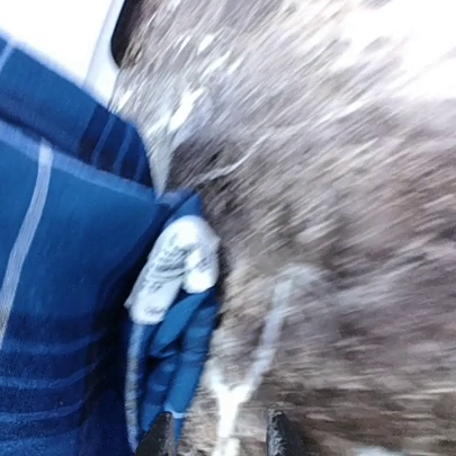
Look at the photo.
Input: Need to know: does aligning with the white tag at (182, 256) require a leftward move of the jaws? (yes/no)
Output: Yes
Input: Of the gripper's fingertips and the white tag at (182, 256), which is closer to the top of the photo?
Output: The white tag at (182, 256) is closer to the top edge than the gripper's fingertips.
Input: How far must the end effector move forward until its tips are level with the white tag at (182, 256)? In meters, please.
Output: Looks like 0.035 meters.
